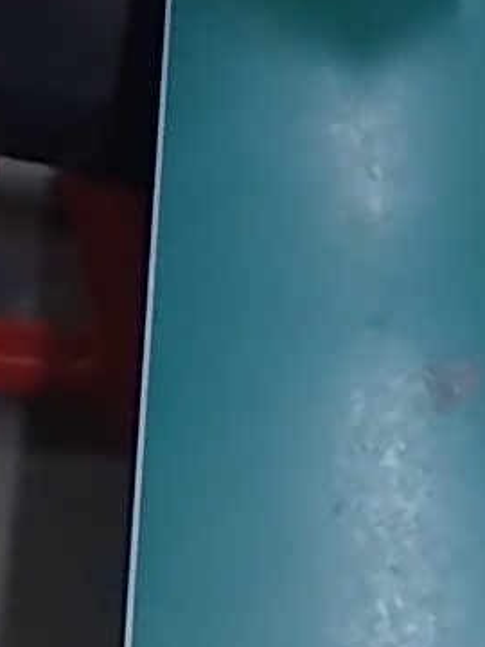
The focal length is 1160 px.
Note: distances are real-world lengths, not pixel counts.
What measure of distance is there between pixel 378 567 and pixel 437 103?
0.730ft

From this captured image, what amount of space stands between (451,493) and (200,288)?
0.125m

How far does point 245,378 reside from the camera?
0.432 metres

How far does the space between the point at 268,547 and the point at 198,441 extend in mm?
47

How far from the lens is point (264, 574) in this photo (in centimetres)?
39.0

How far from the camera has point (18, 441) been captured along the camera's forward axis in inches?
49.56

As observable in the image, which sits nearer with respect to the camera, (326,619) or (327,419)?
(326,619)

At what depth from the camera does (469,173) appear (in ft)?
1.620

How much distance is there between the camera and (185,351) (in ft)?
1.429

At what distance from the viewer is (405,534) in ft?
1.301

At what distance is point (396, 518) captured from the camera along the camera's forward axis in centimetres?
39.9

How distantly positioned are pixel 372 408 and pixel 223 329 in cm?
6.5

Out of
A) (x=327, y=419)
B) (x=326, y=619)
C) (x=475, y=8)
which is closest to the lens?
(x=326, y=619)

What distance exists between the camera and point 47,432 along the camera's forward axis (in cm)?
126.0

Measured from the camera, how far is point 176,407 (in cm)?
42.2

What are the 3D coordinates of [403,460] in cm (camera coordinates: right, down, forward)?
(5.7, 4.8, 41.1)

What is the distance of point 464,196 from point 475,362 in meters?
0.085

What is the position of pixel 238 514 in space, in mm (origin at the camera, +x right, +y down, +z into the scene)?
(-2, 66, 401)

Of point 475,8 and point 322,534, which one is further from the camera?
point 475,8

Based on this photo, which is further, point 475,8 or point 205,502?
point 475,8

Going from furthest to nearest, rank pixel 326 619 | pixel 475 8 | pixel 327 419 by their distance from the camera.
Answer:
pixel 475 8 → pixel 327 419 → pixel 326 619

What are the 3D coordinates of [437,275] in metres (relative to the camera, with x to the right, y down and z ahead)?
(0.077, -0.019, 0.460)

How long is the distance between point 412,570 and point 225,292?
0.131 m
